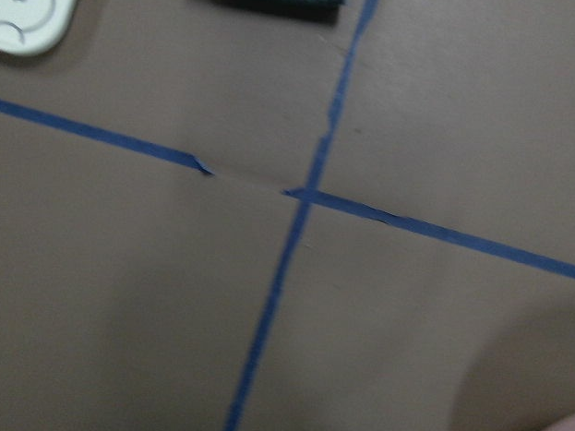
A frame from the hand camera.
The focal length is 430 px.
> How much is the distance from pixel (41,421) to pixel (94,334)?
(A) 7.6 cm
(B) 11.2 cm
A
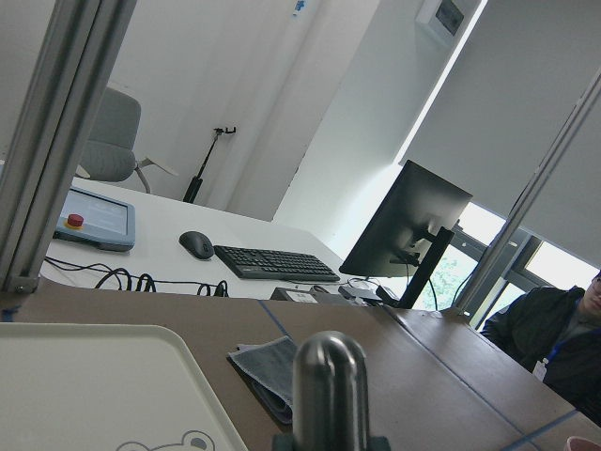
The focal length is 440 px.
> How much is the distance from pixel (305,165) to pixel (439,341)?
(A) 157.0 cm
(B) 106.4 cm
A
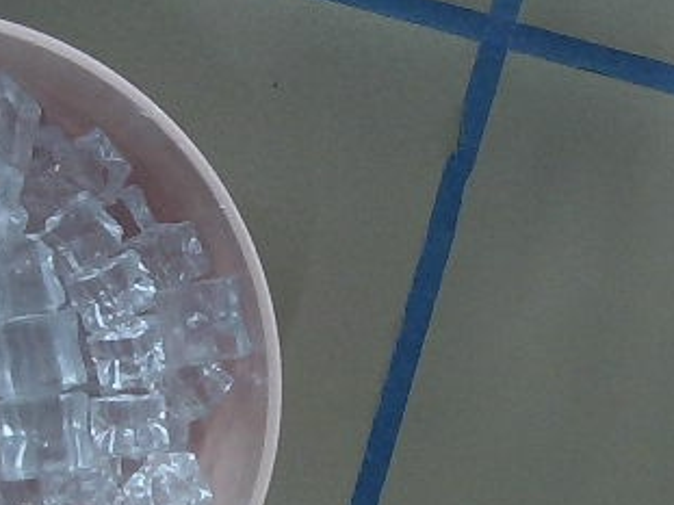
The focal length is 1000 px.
> How much is the distance from pixel (538,89) to pixel (315,83)?
(A) 7.9 cm
(B) 1.7 cm
(C) 4.8 cm
(D) 2.9 cm
A
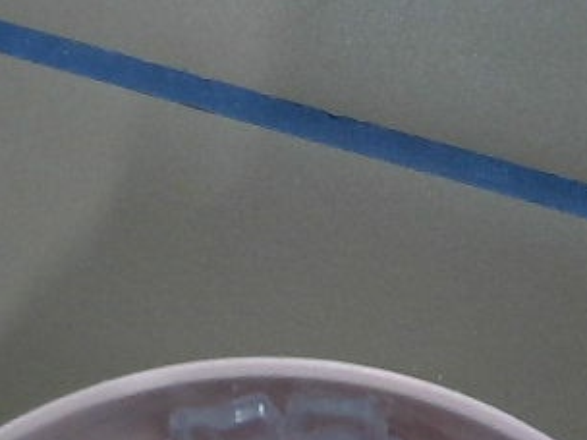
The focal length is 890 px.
> How much is the distance from pixel (136,300) to pixel (566,247)?
(A) 19.1 cm
(B) 12.8 cm
B
